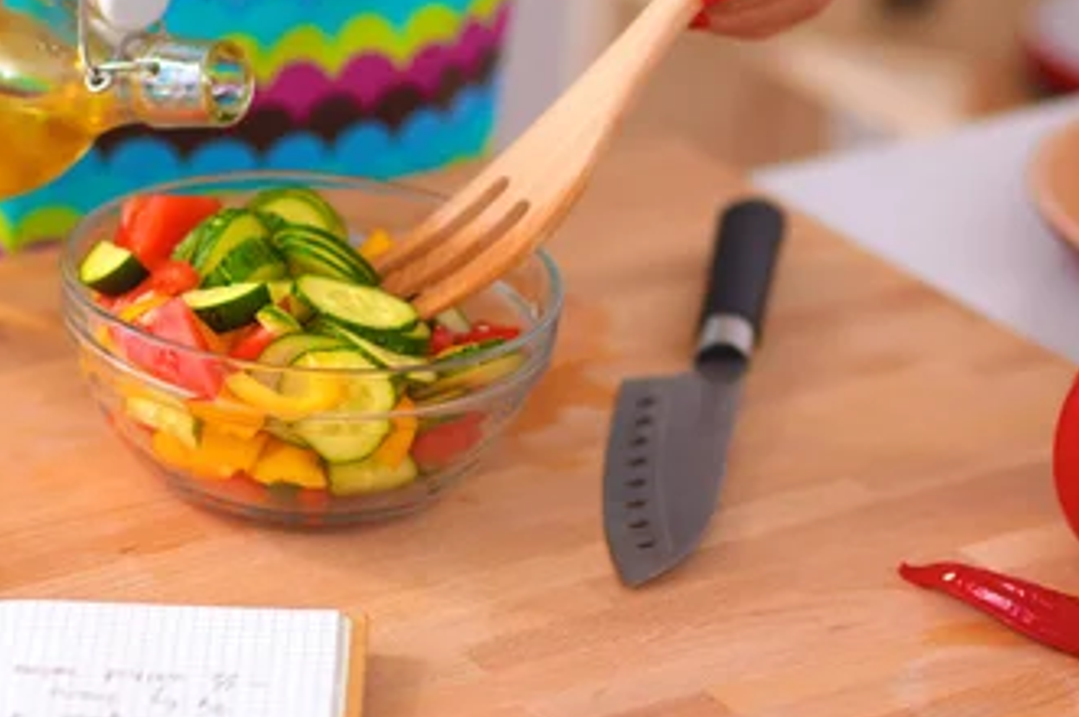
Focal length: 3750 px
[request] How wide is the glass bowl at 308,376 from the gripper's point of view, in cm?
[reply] The glass bowl at 308,376 is approximately 14.1 centimetres in width.
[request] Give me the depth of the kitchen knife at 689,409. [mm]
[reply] The distance from the camera to the kitchen knife at 689,409 is 1226 millimetres.
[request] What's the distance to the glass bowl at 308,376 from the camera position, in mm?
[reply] Along the camera's viewing axis, the glass bowl at 308,376 is 1101 millimetres out.
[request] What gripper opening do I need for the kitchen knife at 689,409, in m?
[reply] The kitchen knife at 689,409 is roughly 0.037 metres across.
